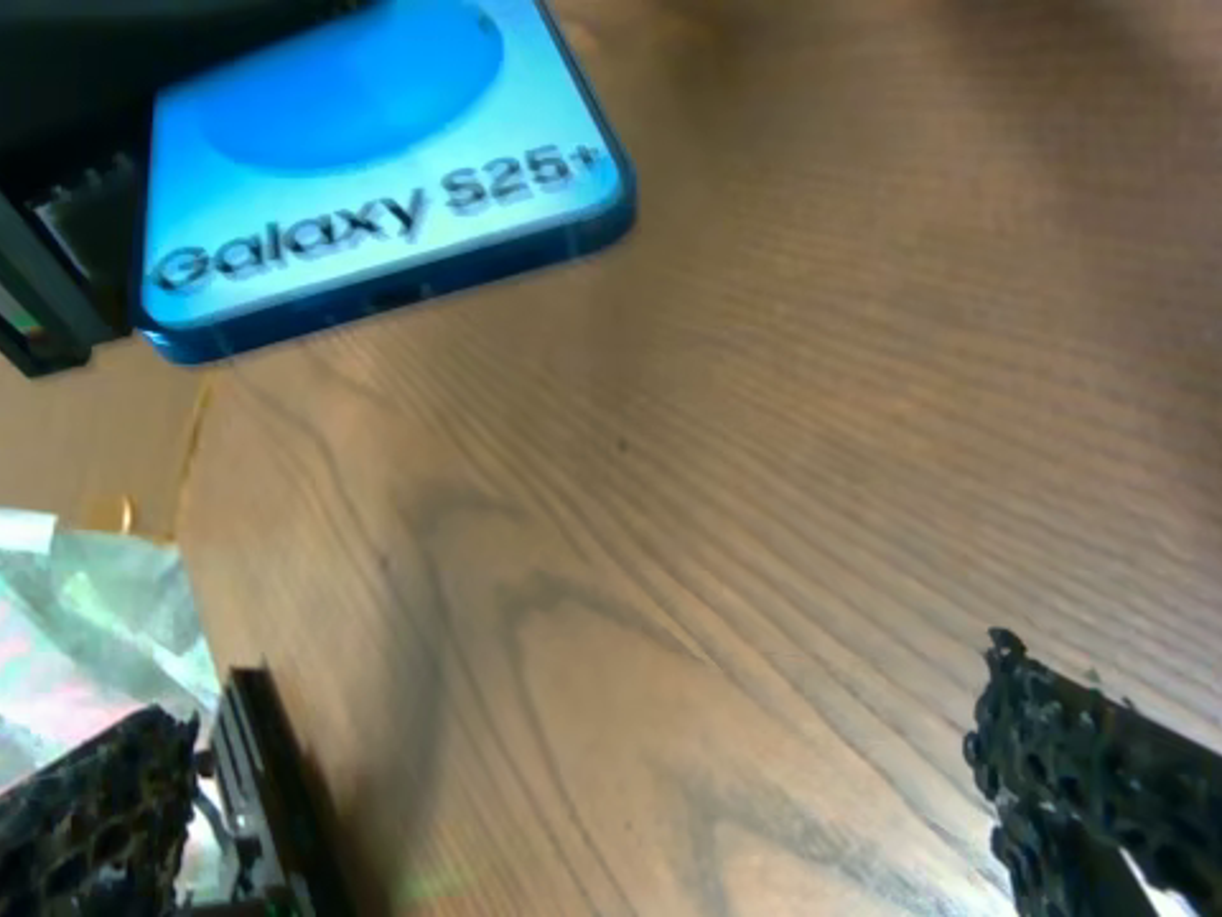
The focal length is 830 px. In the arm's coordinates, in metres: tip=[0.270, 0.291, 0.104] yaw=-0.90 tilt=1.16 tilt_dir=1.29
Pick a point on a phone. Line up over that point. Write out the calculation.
Phone: at (388, 166)
Going straight down, the gripper lands at: (1024, 782)
Gap right in the image ≈ -0.010 m
Gap up in the image ≈ 0.081 m
Image right, in the arm's axes = (cos(yaw), sin(yaw)) = (cos(-0.90), sin(-0.90)) = (0.622, -0.783)
Image up, in the arm's axes = (-sin(yaw), cos(yaw)) = (0.783, 0.622)
Move = gap right × image right + gap up × image up = -0.010 × (0.622, -0.783) + 0.081 × (0.783, 0.622) = (0.057, 0.058) m
New position = tip + move = (0.270, 0.291) + (0.057, 0.058) = (0.327, 0.349) m
Distance to move = √(0.057² + 0.058²) = 0.081 m
Lined up to begin with (within 0.02 m)? 0.081 ≥ 0.02, so no
